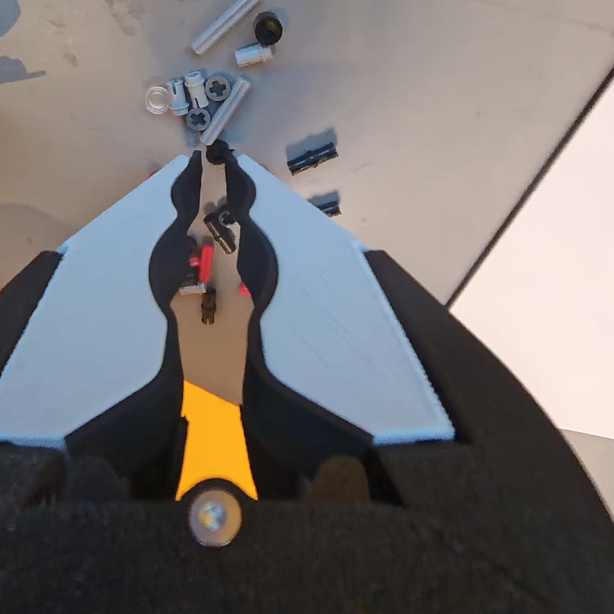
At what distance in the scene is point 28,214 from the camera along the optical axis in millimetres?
152

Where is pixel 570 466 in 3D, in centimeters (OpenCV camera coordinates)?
(3.1, 1.8, 7.3)

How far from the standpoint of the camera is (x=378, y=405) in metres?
0.07

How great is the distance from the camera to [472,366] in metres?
0.08

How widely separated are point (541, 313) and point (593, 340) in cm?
2.9

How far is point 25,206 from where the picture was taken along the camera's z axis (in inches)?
5.91

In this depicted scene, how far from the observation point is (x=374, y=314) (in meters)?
0.09

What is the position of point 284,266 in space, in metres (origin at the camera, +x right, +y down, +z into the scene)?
(-0.005, -0.008, 0.093)

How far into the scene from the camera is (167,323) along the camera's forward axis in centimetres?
7.9

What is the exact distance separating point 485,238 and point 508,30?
0.07 m

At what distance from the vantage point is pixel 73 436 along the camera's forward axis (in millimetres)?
64

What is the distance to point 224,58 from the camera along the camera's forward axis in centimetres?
12.6

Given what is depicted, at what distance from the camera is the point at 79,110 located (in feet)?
0.43

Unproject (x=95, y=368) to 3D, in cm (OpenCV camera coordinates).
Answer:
(-3.2, 0.9, 7.1)
